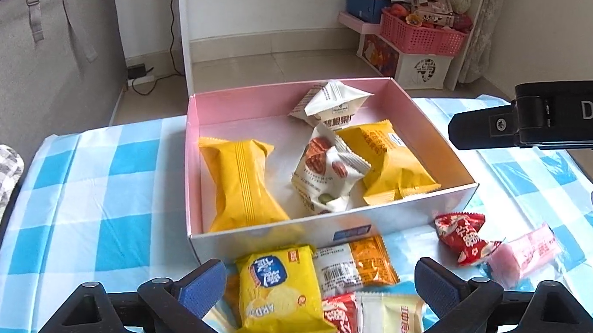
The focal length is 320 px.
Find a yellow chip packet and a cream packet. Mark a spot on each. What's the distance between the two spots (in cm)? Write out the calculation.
Yellow chip packet: at (278, 292), depth ≈ 19.4 cm
Cream packet: at (401, 322), depth ≈ 21.3 cm
Gap across the image ≈ 9.0 cm
Depth gap = 21.3 − 19.4 = 1.9 cm
Distance = √(gap across the image² + depth gap²) = √(9.0² + 1.9²) = 9.2 cm
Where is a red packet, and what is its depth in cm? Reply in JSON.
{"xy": [342, 322], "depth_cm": 19.2}
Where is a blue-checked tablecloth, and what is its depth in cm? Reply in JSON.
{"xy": [105, 197], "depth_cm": 26.9}
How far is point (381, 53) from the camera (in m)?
1.144
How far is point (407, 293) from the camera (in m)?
0.240
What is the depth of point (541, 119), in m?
0.101
